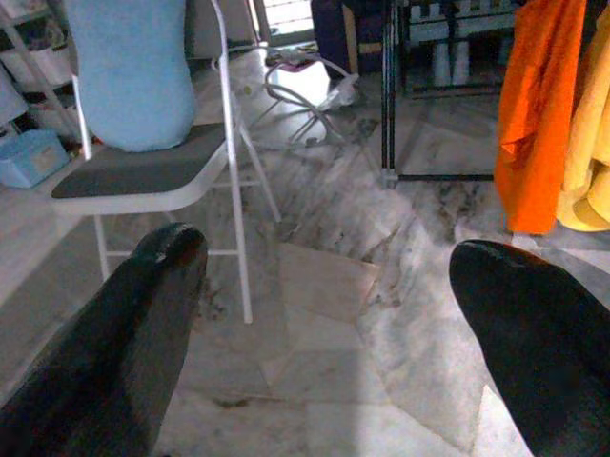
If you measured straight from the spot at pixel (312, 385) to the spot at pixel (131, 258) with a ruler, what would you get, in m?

0.837 metres

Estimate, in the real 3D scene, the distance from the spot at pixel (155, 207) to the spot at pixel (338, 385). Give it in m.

0.534 metres

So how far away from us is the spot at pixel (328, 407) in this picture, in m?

0.801 metres

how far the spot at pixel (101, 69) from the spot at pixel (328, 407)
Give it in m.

0.890 metres

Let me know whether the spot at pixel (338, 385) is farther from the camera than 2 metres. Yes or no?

no

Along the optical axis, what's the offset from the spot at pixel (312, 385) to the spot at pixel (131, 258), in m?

-0.766 metres

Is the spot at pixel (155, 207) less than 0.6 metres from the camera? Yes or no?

no

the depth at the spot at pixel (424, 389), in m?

0.793 metres

